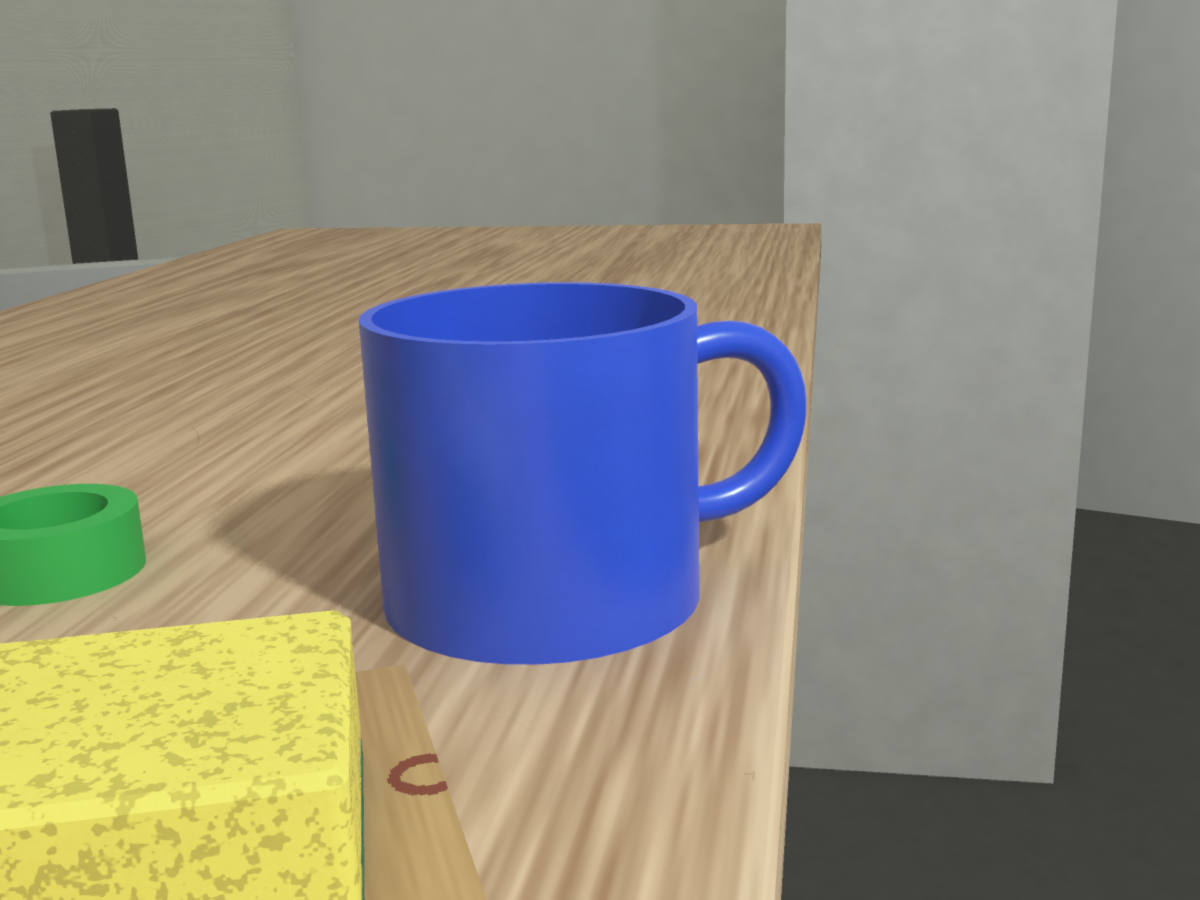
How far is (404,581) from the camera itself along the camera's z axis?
0.307 m

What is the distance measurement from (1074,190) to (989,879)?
3.078ft

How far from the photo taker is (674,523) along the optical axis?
1.005 feet

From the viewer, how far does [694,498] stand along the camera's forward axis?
0.317 meters

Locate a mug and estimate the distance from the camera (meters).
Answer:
(552, 463), 0.284 meters

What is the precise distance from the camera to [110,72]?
333.1 centimetres

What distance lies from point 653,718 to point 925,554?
1.668 m

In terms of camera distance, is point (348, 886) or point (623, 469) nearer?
point (348, 886)

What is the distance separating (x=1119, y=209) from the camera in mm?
2903

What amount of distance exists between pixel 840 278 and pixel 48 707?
1646 mm

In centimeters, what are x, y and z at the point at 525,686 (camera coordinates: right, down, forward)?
(-1.7, 5.4, 28.7)

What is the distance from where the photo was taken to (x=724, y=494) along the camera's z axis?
345 millimetres

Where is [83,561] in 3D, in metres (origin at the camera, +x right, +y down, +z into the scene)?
(-0.140, 0.030, 0.343)

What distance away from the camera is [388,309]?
1.074 ft

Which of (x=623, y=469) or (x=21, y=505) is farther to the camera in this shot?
(x=21, y=505)

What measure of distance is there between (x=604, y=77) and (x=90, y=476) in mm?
3160

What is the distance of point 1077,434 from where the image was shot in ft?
5.837
